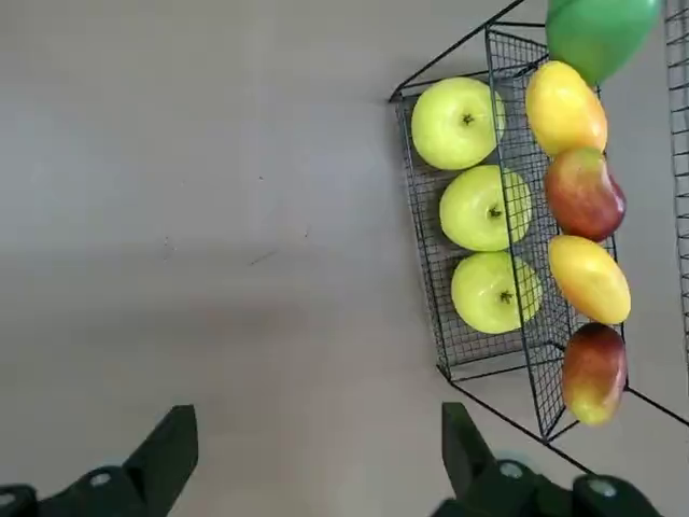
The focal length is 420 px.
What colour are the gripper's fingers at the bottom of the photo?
Black or very dark
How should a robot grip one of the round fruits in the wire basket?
Grip it gently around its sides and lift it straight up, clear of the wire edges.
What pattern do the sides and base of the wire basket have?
They have a grid pattern made of thin crossing wires.
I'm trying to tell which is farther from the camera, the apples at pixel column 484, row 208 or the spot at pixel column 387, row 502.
The spot at pixel column 387, row 502
